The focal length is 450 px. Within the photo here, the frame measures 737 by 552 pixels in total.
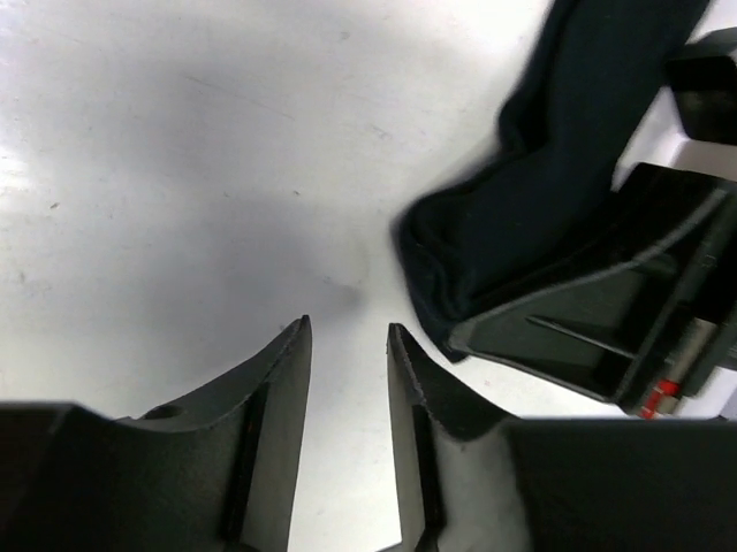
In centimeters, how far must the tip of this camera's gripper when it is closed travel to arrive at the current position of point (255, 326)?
3.5

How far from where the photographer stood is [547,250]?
0.20 metres

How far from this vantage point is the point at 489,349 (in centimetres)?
19.7

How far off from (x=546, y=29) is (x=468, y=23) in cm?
3.8

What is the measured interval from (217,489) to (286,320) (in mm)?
103

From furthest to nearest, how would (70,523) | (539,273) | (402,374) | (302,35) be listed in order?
(539,273), (302,35), (402,374), (70,523)

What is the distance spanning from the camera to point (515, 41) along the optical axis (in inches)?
6.36

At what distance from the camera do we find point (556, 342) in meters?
0.20

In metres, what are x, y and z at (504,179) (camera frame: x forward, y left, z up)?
(0.178, -0.055, 0.039)

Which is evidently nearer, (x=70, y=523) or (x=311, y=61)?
(x=70, y=523)

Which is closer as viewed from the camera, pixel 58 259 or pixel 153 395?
pixel 58 259

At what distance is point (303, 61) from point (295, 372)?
87 mm

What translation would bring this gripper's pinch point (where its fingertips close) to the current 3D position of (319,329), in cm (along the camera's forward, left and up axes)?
(2.5, 1.2, -0.2)

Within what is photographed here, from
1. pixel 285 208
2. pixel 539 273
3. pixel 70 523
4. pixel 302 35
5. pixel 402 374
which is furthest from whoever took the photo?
pixel 539 273

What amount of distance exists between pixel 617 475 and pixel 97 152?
125 mm

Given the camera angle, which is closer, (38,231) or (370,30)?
(38,231)

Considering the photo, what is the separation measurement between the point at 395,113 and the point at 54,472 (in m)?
0.14

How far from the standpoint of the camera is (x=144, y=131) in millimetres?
115

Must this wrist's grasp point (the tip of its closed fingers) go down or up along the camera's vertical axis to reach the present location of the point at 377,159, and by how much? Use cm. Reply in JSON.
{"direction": "up", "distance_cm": 5.9}

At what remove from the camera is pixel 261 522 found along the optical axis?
0.284ft

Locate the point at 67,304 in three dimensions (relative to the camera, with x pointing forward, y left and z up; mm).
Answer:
(123, 83, -7)

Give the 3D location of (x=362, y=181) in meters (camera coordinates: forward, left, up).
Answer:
(0.154, 0.002, 0.034)

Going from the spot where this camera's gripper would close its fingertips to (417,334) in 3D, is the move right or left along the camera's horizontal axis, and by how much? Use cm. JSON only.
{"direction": "right", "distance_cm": 2.9}

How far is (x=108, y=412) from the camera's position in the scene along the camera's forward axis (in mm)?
144

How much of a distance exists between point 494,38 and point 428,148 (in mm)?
44

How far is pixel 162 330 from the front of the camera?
141 mm

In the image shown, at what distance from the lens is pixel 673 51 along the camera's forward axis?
0.19m
